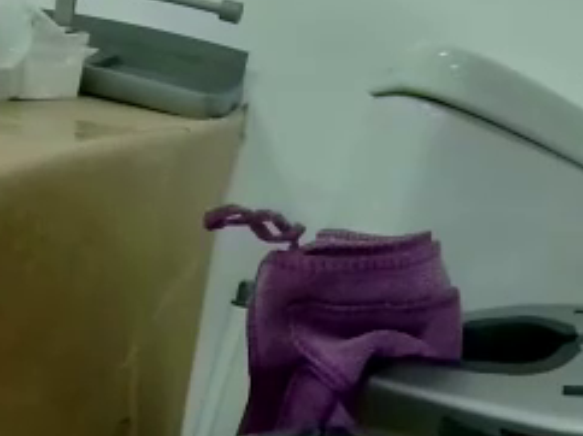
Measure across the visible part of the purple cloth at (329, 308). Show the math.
Actual span: about 7.5 cm
Opposite edges: (248, 322), (455, 289)
Span in pixels = sqrt((455 - 248)^2 + (322 - 289)^2) = 210 px
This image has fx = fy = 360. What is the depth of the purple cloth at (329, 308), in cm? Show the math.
Distance = focal length * actual span / span in pixels = 360 * 7.5 / 210 = 12.9 cm
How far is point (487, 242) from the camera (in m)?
0.17
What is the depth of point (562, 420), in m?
0.08
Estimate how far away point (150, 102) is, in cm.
25.4
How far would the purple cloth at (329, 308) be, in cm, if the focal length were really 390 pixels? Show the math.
Distance = focal length * actual span / span in pixels = 390 * 7.5 / 210 = 13.9 cm
